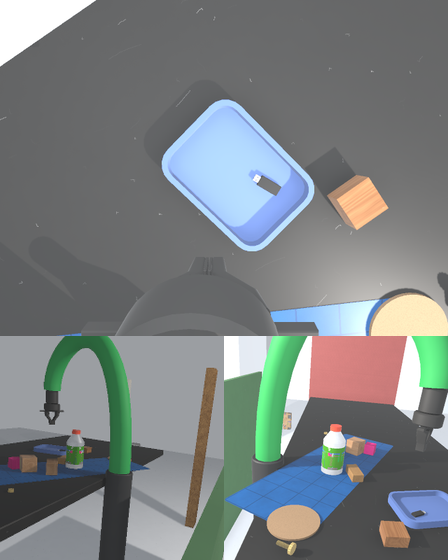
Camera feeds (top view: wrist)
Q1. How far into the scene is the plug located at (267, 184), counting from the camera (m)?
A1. 0.271 meters or so.

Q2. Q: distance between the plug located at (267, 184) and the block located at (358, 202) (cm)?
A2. Looks like 10.3 centimeters.

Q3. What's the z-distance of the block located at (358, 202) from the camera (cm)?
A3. Estimated at 26.2 centimeters.

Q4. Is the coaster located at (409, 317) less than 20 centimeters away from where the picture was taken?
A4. no

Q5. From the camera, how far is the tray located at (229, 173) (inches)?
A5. The tray located at (229, 173) sits about 10.8 inches away.

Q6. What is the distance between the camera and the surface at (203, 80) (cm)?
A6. Depth: 26.8 centimeters.

